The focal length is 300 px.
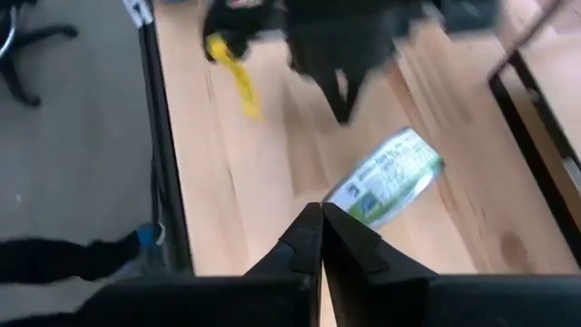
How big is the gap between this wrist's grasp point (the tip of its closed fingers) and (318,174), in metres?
0.150

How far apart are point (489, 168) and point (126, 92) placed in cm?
156.1

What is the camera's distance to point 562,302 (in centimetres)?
3.5

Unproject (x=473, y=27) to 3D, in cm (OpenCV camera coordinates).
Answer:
(10.4, -8.0, 17.1)

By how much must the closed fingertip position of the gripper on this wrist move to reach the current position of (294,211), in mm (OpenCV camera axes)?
(-11, 22, 145)

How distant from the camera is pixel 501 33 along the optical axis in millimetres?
262

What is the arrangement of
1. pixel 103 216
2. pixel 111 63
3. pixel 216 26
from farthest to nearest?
1. pixel 111 63
2. pixel 103 216
3. pixel 216 26

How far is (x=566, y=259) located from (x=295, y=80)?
0.845 feet

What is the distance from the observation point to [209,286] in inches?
1.39

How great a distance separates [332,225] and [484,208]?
20.0 cm

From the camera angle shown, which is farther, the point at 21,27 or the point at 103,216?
the point at 21,27

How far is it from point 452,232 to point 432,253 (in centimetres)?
2.3

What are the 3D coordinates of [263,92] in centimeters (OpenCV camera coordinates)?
(-3.1, -7.1, 28.9)

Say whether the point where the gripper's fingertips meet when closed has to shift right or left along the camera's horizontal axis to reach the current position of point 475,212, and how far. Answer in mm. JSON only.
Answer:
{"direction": "right", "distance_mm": 130}

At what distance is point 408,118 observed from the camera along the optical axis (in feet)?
0.844

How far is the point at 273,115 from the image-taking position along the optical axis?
0.280 meters

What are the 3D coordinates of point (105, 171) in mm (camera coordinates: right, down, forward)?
(-851, 31, 1314)

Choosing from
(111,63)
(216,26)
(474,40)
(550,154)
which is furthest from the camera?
(111,63)

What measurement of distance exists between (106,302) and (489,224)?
0.847ft

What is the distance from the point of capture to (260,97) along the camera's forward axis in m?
0.288

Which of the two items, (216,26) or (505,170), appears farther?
(505,170)

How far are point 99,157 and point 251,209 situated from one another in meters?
1.379

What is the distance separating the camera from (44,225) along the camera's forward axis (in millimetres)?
1298

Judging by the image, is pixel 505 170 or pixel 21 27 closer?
pixel 505 170

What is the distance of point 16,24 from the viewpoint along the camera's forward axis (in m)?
1.572

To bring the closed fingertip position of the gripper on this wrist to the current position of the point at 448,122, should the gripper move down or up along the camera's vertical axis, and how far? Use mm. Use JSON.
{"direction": "up", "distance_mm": 54}

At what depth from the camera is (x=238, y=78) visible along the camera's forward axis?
0.217 metres
